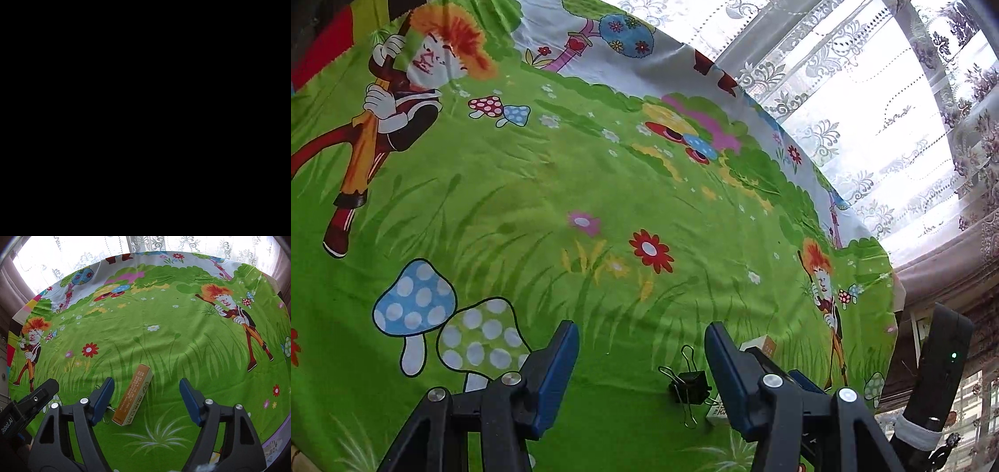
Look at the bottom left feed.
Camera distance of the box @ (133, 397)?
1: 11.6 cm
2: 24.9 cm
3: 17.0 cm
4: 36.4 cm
1: 11.6 cm
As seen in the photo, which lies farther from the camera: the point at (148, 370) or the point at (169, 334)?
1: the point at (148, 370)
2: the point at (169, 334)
2: the point at (169, 334)
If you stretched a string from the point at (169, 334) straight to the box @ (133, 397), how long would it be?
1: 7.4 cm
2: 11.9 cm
2: 11.9 cm
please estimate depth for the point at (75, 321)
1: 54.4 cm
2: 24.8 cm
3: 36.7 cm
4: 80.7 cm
2: 24.8 cm
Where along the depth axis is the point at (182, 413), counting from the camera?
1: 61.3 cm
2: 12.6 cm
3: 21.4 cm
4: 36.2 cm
2: 12.6 cm
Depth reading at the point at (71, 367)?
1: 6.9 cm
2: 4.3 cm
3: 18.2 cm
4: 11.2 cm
3: 18.2 cm
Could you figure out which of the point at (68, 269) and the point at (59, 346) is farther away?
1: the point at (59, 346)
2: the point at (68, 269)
2: the point at (68, 269)
